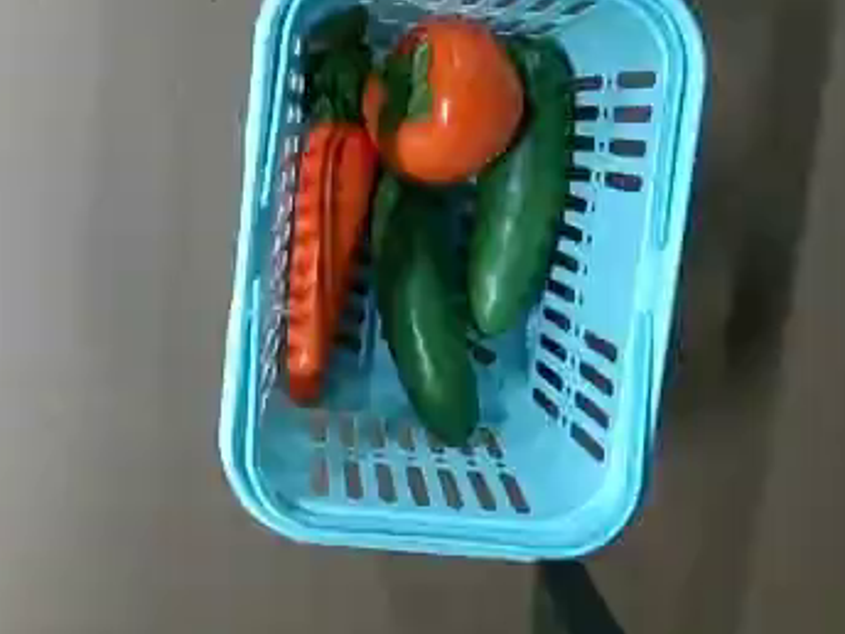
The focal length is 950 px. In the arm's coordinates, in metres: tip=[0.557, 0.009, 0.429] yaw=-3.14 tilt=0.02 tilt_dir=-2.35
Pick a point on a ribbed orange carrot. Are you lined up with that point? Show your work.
Ribbed orange carrot: pixel (315, 259)
Where the gripper would land: (289, 262)
Gap right in the picture ≈ 0.015 m
Gap up in the picture ≈ 0.002 m
Picture right, in the arm's axes = (cos(yaw), sin(yaw)) = (cos(-3.14), sin(-3.14)) = (-1.000, -0.002)
Picture up, in the arm's axes = (-sin(yaw), cos(yaw)) = (0.002, -1.000)
Move = gap right * picture right + gap up * picture up = 0.015 * (-1.000, -0.002) + 0.002 * (0.002, -1.000) = (-0.015, -0.002) m
Target = tip + move = (0.557, 0.009) + (-0.015, -0.002) = (0.542, 0.007) m
Distance to move = sqrt((-0.015)^2 + (-0.002)^2) = 0.015 m
Lined up (within 0.02 m)? 0.015 < 0.02, so yes
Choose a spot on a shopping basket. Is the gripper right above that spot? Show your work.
Shopping basket: pixel (639, 355)
Where the gripper would land: (289, 262)
Gap right in the picture ≈ 0.164 m
Gap up in the picture ≈ -0.032 m
Picture right, in the arm's axes = (cos(yaw), sin(yaw)) = (cos(-3.14), sin(-3.14)) = (-1.000, -0.002)
Picture up, in the arm's axes = (-sin(yaw), cos(yaw)) = (0.002, -1.000)
Move = gap right * picture right + gap up * picture up = 0.164 * (-1.000, -0.002) + (-0.032) * (0.002, -1.000) = (-0.164, 0.032) m
Target = tip + move = (0.557, 0.009) + (-0.164, 0.032) = (0.393, 0.041) m
Distance to move = sqrt((-0.164)^2 + 0.032^2) = 0.167 m
Lined up (within 0.02 m)? 0.167 >= 0.02, so no
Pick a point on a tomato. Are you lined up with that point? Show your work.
Tomato: pixel (445, 101)
Where the gripper would land: (289, 262)
Gap right in the picture ≈ 0.081 m
Gap up in the picture ≈ 0.088 m
Picture right, in the arm's axes = (cos(yaw), sin(yaw)) = (cos(-3.14), sin(-3.14)) = (-1.000, -0.002)
Picture up, in the arm's axes = (-sin(yaw), cos(yaw)) = (0.002, -1.000)
Move = gap right * picture right + gap up * picture up = 0.081 * (-1.000, -0.002) + 0.088 * (0.002, -1.000) = (-0.081, -0.088) m
Target = tip + move = (0.557, 0.009) + (-0.081, -0.088) = (0.476, -0.079) m
Distance to move = sqrt((-0.081)^2 + (-0.088)^2) = 0.120 m
Lined up (within 0.02 m)? 0.120 >= 0.02, so no
